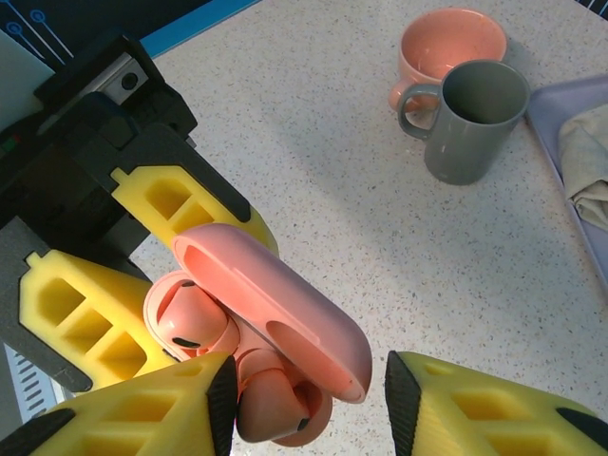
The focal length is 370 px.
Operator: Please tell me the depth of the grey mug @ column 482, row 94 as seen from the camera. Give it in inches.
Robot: 14.9 in
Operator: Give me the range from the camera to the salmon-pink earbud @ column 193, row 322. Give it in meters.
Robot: 0.092 m
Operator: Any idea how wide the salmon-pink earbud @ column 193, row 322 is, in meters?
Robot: 0.015 m
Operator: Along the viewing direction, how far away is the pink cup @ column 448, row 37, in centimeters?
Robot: 46.0 cm
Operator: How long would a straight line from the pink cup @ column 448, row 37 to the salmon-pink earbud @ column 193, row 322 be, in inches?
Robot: 19.6 in
